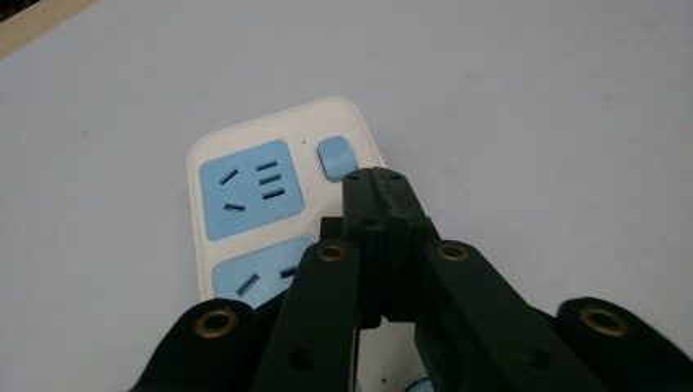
### Is point [84, 106] nearer the camera than the small blue button @ [334, 159], or is it the reverse? Write "none" for anything that's not in the picture.
The small blue button @ [334, 159].

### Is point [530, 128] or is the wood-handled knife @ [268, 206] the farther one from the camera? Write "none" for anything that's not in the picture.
none

### How far does the camera sit from point [546, 190]?
5.8 in.

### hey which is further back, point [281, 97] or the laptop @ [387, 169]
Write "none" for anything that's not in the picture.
none

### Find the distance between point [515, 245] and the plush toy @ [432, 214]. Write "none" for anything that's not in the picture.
none

### Let me know the depth of point [116, 149].
7.2 in.

